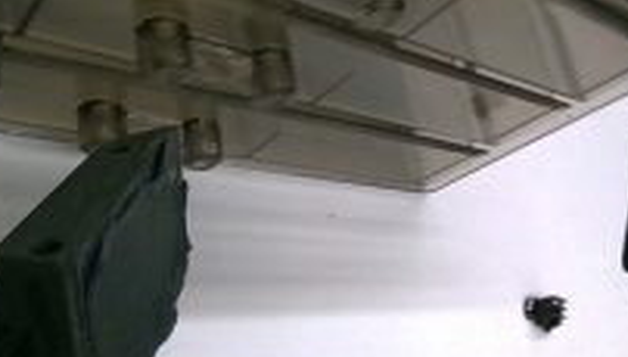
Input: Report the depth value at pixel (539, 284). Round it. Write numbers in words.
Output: Twenty-seven centimetres
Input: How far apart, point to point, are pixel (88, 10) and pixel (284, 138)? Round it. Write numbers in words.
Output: Seven centimetres
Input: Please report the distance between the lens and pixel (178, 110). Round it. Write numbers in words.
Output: Sixteen centimetres
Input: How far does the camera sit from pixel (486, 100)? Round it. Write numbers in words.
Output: Eighteen centimetres
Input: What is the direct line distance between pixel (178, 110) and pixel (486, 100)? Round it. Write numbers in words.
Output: Eight centimetres
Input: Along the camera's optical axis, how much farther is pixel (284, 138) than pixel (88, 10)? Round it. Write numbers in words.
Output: Six centimetres
